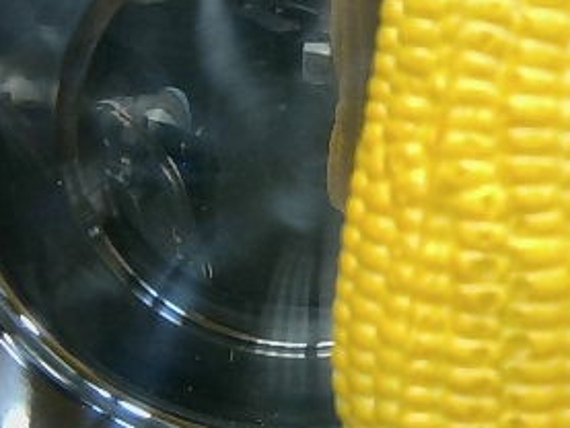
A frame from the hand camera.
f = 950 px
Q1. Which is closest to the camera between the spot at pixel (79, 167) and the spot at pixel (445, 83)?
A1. spot at pixel (445, 83)

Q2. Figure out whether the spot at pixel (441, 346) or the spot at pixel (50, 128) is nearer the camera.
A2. spot at pixel (441, 346)

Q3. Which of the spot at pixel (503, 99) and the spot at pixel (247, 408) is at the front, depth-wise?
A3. spot at pixel (503, 99)

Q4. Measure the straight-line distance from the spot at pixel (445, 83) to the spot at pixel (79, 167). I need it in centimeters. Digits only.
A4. 18.4

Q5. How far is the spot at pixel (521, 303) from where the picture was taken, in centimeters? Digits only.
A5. 12.4

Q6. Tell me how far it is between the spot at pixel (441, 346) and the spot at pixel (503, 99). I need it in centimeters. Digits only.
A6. 3.5

